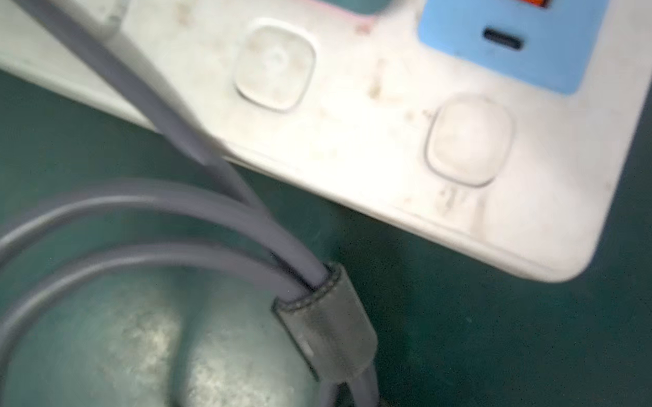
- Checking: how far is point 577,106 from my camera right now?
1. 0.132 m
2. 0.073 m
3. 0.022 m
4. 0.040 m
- 2. 0.073 m
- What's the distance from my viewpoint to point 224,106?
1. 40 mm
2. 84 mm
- 2. 84 mm
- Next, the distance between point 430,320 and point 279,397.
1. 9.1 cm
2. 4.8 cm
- 2. 4.8 cm
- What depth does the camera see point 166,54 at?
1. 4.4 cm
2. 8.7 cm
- 2. 8.7 cm
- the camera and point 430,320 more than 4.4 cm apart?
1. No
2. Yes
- 2. Yes
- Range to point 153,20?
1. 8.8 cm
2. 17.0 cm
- 1. 8.8 cm
